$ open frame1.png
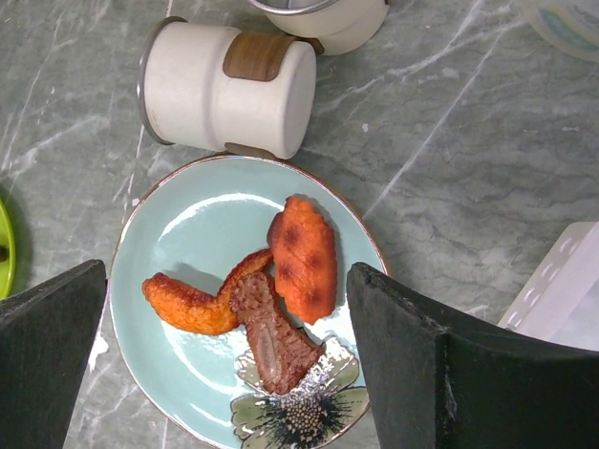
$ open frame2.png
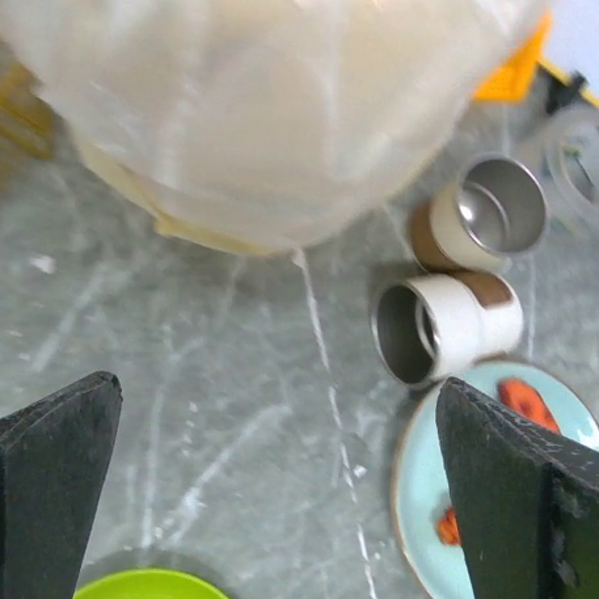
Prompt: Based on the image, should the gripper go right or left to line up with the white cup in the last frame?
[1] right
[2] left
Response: 1

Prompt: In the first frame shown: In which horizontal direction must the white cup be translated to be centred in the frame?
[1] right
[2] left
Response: 1

